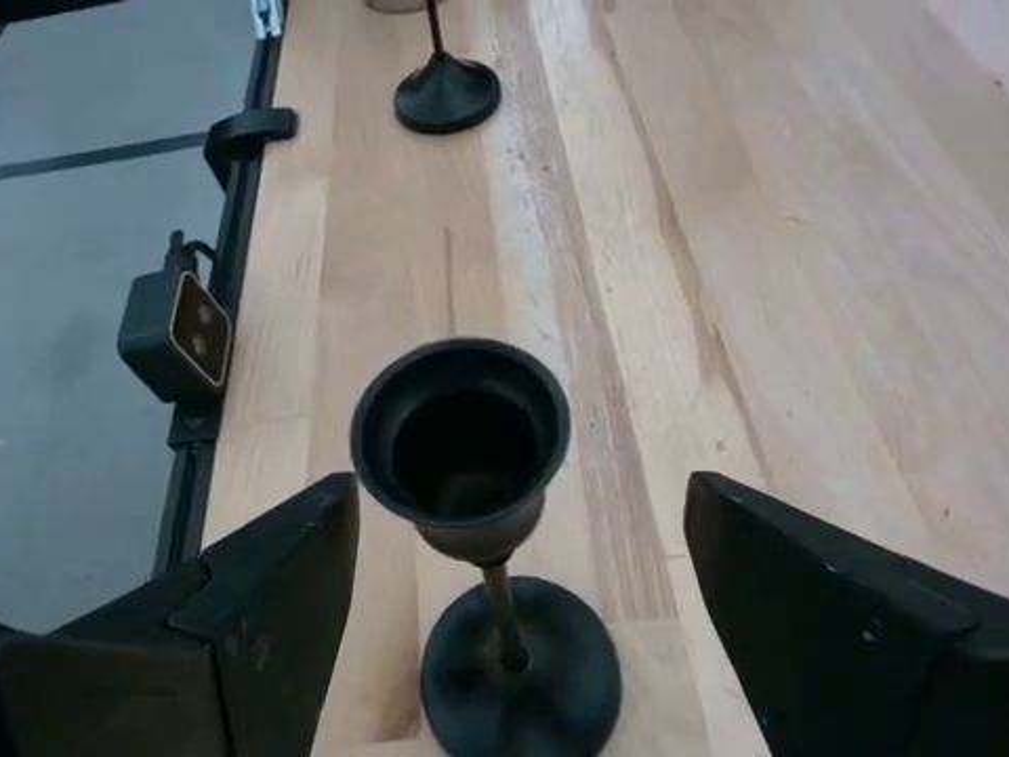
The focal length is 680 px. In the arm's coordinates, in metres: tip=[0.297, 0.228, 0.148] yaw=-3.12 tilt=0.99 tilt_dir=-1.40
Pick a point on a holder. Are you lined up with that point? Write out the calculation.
Holder: at (467, 524)
Where the gripper would land if lowered straight down: (520, 503)
Error right in the picture ≈ -0.006 m
Error up in the picture ≈ -0.009 m
Picture right, in the arm's axes = (cos(yaw), sin(yaw)) = (cos(-3.12), sin(-3.12)) = (-1.000, -0.022)
Picture up, in the arm's axes = (-sin(yaw), cos(yaw)) = (0.022, -1.000)
Move = error right · picture right + error up · picture up = -0.006 · (-1.000, -0.022) + (-0.009) · (0.022, -1.000) = (0.006, 0.009) m
Target = tip + move = (0.297, 0.228) + (0.006, 0.009) = (0.303, 0.237) m
Distance to move = √(0.006² + 0.009²) = 0.011 m
Lined up (within 0.02 m)? 0.011 < 0.02, so yes
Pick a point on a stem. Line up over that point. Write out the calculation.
Stem: at (448, 89)
Where the gripper would land if lowered straight down: (520, 503)
Error right in the picture ≈ -0.044 m
Error up in the picture ≈ 0.344 m
Picture right, in the arm's axes = (cos(yaw), sin(yaw)) = (cos(-3.12), sin(-3.12)) = (-1.000, -0.022)
Picture up, in the arm's axes = (-sin(yaw), cos(yaw)) = (0.022, -1.000)
Move = error right · picture right + error up · picture up = -0.044 · (-1.000, -0.022) + 0.344 · (0.022, -1.000) = (0.052, -0.343) m
Target = tip + move = (0.297, 0.228) + (0.052, -0.343) = (0.349, -0.115) m
Distance to move = √(0.052² + (-0.343)²) = 0.347 m
Already lined up (within 0.02 m)? 0.347 ≥ 0.02, so no
